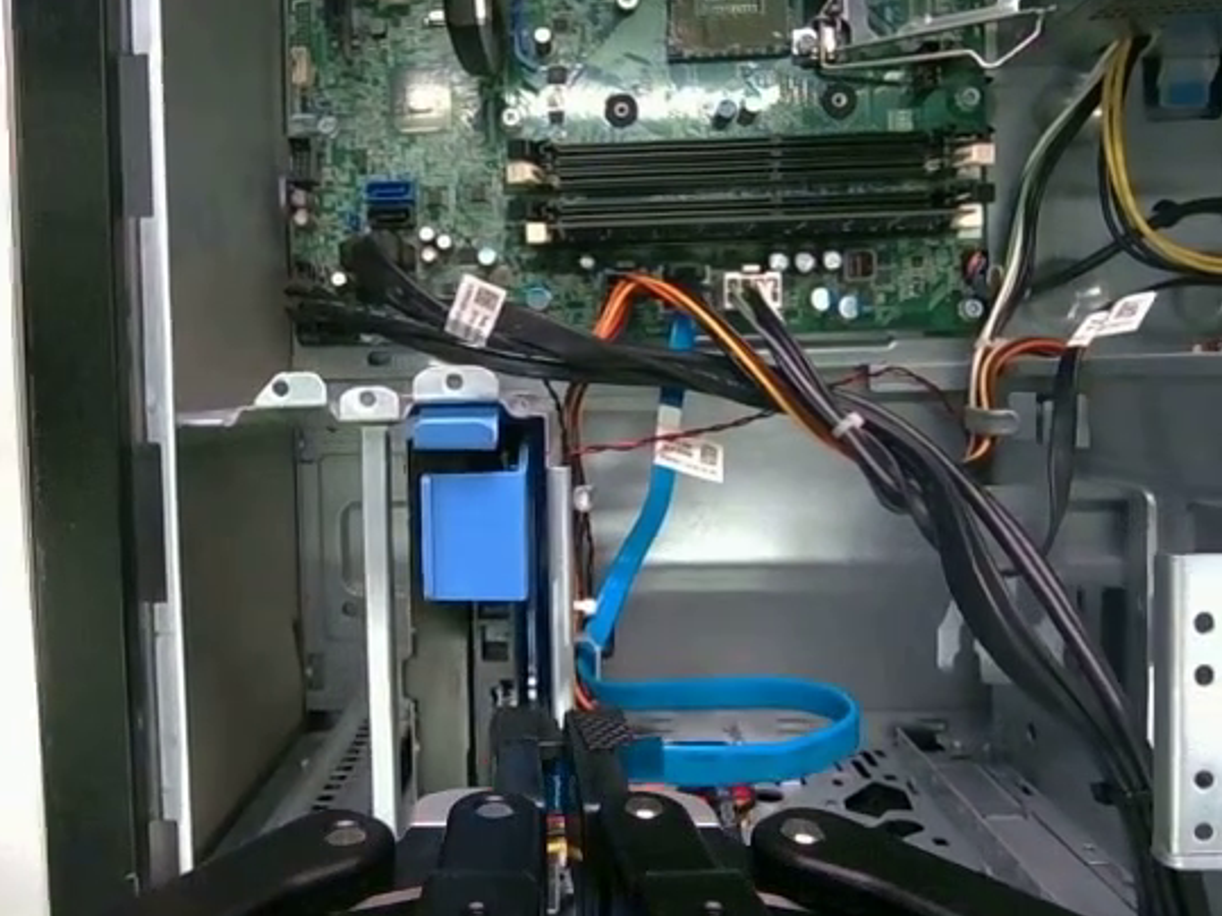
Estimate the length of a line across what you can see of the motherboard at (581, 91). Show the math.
Actual span ≈ 24.5 cm
Edges: (289, 91), (987, 91)
Span in pixels = 987 - 289 = 698 px
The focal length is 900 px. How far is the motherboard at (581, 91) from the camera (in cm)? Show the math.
Depth = focal length * actual span / span in pixels = 900 * 24.5 / 698 = 31.6 cm
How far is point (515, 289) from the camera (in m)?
0.32
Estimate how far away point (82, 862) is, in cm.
17.6
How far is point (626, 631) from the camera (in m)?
0.34
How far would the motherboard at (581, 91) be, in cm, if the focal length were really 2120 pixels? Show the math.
Depth = focal length * actual span / span in pixels = 2120 * 24.5 / 698 = 74.4 cm
